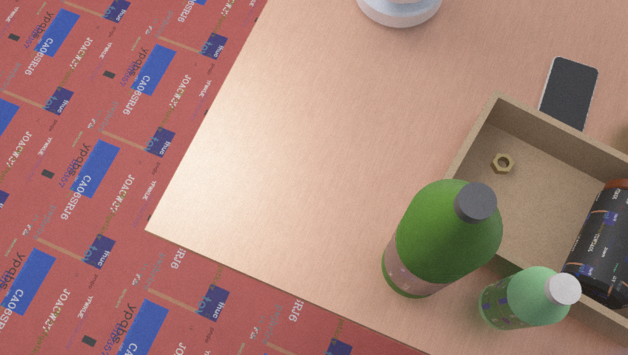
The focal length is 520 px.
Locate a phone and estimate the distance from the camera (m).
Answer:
[569,92], 0.767 m

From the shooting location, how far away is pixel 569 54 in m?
0.796

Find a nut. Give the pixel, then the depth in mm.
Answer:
(505, 160), 734 mm

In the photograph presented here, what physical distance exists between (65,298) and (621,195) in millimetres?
1459

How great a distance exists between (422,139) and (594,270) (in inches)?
10.91

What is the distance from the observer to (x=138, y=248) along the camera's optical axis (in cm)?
157.9

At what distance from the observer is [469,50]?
80.2 centimetres

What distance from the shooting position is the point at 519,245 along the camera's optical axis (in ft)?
2.303

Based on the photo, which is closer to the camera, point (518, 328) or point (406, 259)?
point (406, 259)

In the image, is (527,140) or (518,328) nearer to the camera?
(518,328)

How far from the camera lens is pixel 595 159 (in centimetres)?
69.1

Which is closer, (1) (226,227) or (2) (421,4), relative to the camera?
(1) (226,227)

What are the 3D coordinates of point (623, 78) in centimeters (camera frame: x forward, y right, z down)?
(78.1, 46.0, -14.8)

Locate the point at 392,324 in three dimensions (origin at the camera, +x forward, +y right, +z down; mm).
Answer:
(676, 101, 190)

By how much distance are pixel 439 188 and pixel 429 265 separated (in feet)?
0.229

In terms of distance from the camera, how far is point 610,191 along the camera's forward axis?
2.167ft

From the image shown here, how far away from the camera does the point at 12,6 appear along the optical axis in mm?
1871

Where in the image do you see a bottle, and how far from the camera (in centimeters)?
(529, 299), 53.5 centimeters

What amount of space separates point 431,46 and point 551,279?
1.409 ft

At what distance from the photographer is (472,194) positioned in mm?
407
